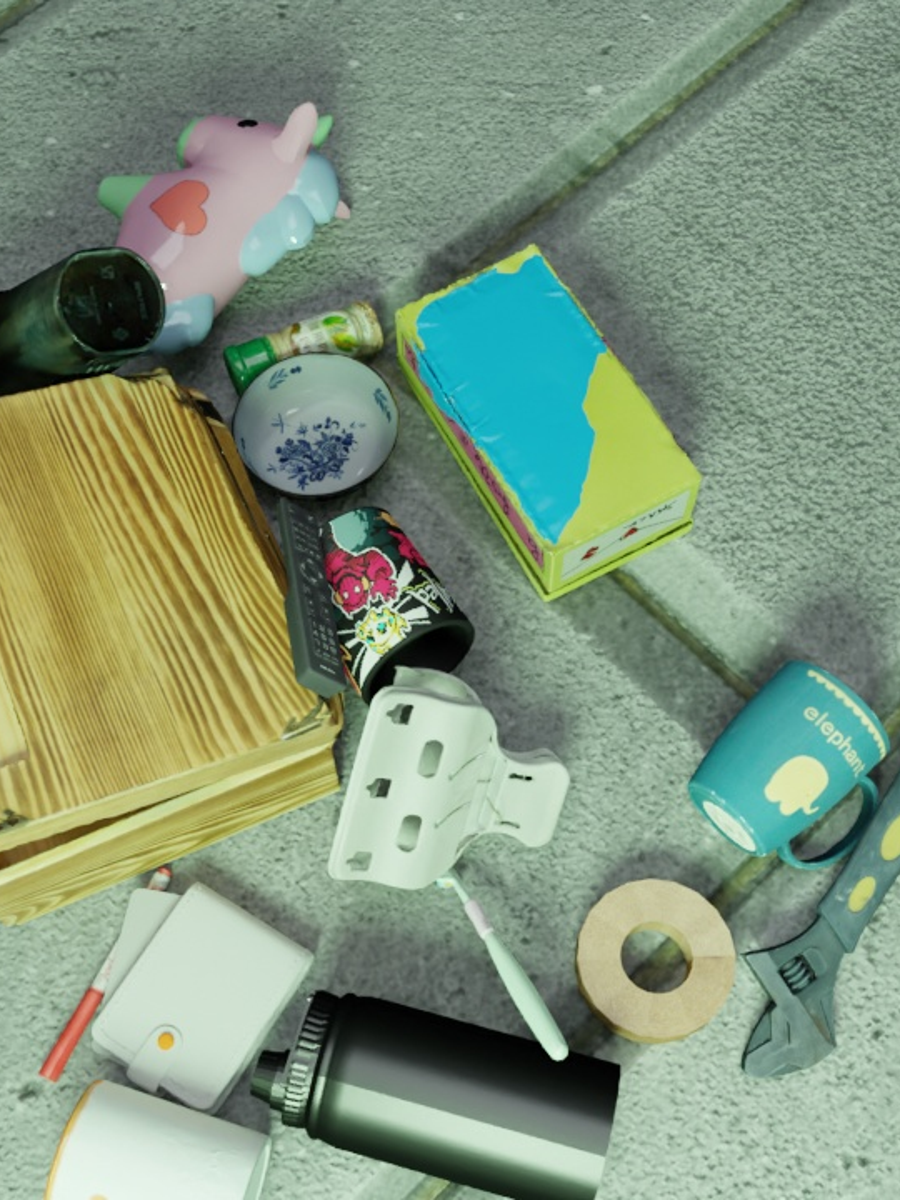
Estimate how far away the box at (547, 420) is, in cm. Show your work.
Endpoints: (462, 278), (635, 556)
Actual size ≈ 22.3 cm
Size in pixels = √((635 − 462)² + (556 − 278)²) = 327 px
Focal length ≈ 1530 px
Depth = focal length × actual size / size in pixels = 1530 × 22.3 / 327 = 104.3 cm
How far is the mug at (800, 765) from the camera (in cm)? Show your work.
Endpoints: (857, 694), (741, 849)
Actual size ≈ 11.9 cm
Size in pixels = √((857 − 741)² + (849 − 694)²) = 194 px
Depth = focal length × actual size / size in pixels = 1530 × 11.9 / 194 = 93.9 cm
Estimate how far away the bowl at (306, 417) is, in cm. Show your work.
Endpoints: (232, 426), (398, 426)
Actual size ≈ 11.4 cm
Size in pixels = 398 − 232 = 166 px
Depth = focal length × actual size / size in pixels = 1530 × 11.4 / 166 = 105.1 cm
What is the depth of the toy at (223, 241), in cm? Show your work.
Endpoints: (98, 198), (332, 119)
Actual size ≈ 17.7 cm
Size in pixels = √((332 − 98)² + (198 − 119)²) = 247 px
Depth = focal length × actual size / size in pixels = 1530 × 17.7 / 247 = 109.6 cm
